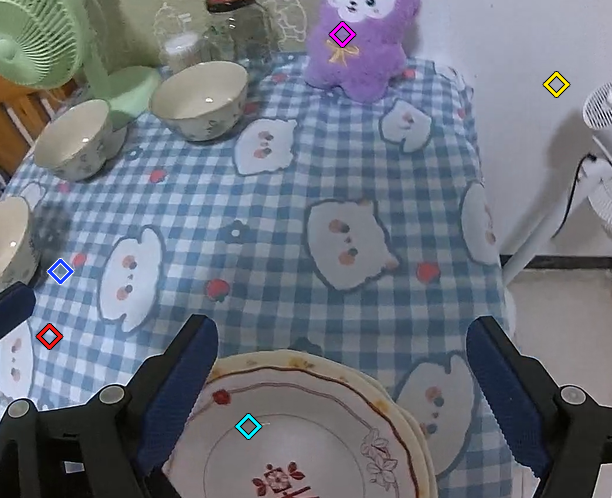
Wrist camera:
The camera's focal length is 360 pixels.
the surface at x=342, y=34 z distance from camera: 38.3cm
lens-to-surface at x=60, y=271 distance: 35.4cm
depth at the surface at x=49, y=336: 31.3cm
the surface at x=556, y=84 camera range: 47.4cm
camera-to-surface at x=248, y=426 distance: 23.6cm
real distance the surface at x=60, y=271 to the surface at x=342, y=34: 44.0cm
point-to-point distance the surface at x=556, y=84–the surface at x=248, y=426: 67.6cm
